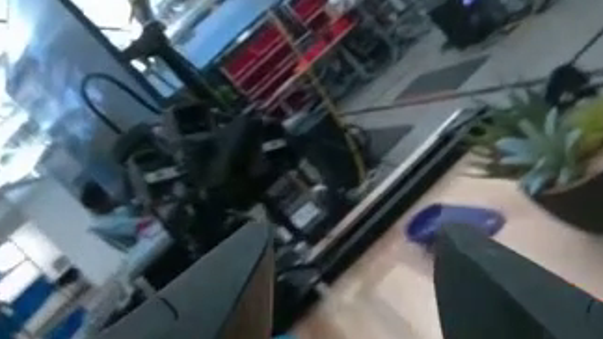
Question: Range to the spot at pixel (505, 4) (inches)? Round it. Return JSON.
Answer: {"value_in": 172}

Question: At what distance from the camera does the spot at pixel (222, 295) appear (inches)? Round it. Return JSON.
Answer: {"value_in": 3}

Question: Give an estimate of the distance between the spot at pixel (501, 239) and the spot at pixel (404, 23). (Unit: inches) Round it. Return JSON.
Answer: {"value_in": 164}

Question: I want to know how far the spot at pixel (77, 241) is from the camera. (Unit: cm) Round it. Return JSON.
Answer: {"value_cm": 391}

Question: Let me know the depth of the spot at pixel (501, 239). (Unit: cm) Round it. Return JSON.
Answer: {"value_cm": 56}

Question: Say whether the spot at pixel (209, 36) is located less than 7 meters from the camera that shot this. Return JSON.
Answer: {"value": true}

